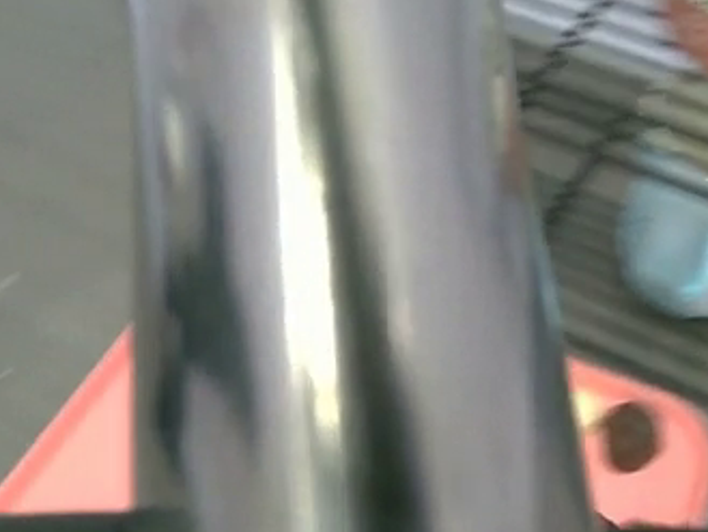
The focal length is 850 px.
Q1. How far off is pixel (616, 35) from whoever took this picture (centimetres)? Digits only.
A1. 60.9

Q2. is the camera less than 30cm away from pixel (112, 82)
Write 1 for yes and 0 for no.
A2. 0

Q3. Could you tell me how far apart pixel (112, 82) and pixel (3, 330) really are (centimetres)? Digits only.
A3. 21.8

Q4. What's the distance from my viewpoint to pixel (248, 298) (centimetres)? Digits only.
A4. 5.8

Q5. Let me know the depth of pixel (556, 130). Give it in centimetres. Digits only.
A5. 55.3

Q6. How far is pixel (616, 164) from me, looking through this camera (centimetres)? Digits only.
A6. 52.5

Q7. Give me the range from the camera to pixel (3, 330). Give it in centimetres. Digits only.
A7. 48.5

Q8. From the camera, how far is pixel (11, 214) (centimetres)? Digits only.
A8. 54.4

